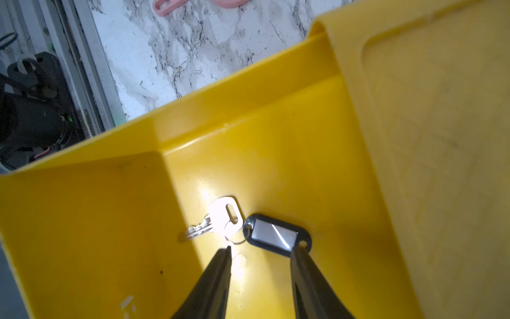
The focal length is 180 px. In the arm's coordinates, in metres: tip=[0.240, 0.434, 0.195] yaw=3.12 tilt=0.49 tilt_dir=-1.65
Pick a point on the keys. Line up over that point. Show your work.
Keys: pixel (220, 218)
Going straight down, the gripper lands at: (256, 237)
Error right in the image ≈ -0.025 m
Error up in the image ≈ 0.011 m
Image right, in the arm's axes = (cos(yaw), sin(yaw)) = (cos(3.12), sin(3.12)) = (-1.000, 0.022)
Image up, in the arm's axes = (-sin(yaw), cos(yaw)) = (-0.022, -1.000)
Move = error right · image right + error up · image up = -0.025 · (-1.000, 0.022) + 0.011 · (-0.022, -1.000) = (0.025, -0.012) m
New position = tip + move = (0.240, 0.434) + (0.025, -0.012) = (0.265, 0.422) m
Length of the move = √(0.025² + (-0.012)²) = 0.028 m
Lined up before moving (within 0.02 m)? 0.028 ≥ 0.02, so no
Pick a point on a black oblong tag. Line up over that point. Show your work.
Black oblong tag: pixel (277, 234)
Going straight down, the gripper lands at: (256, 237)
Error right in the image ≈ 0.015 m
Error up in the image ≈ 0.002 m
Image right, in the arm's axes = (cos(yaw), sin(yaw)) = (cos(3.12), sin(3.12)) = (-1.000, 0.022)
Image up, in the arm's axes = (-sin(yaw), cos(yaw)) = (-0.022, -1.000)
Move = error right · image right + error up · image up = 0.015 · (-1.000, 0.022) + 0.002 · (-0.022, -1.000) = (-0.015, -0.002) m
New position = tip + move = (0.240, 0.434) + (-0.015, -0.002) = (0.225, 0.432) m
Length of the move = √((-0.015)² + (-0.002)²) = 0.015 m
Lined up before moving (within 0.02 m)? 0.015 < 0.02, so yes
